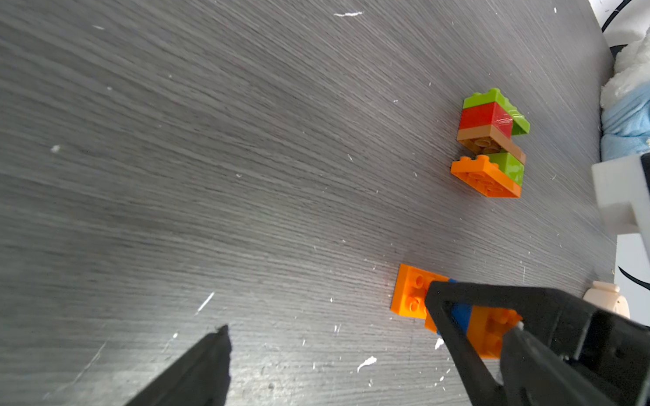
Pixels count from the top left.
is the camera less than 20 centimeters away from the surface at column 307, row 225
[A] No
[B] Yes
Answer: B
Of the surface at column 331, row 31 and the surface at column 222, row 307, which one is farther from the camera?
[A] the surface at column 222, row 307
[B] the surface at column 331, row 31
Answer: B
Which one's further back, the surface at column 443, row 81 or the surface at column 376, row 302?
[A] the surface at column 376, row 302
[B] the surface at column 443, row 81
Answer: B
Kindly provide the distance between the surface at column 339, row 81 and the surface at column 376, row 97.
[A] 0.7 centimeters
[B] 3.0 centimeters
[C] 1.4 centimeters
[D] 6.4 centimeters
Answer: B
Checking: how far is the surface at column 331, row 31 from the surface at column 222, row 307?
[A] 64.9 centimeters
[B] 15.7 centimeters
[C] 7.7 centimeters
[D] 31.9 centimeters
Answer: B
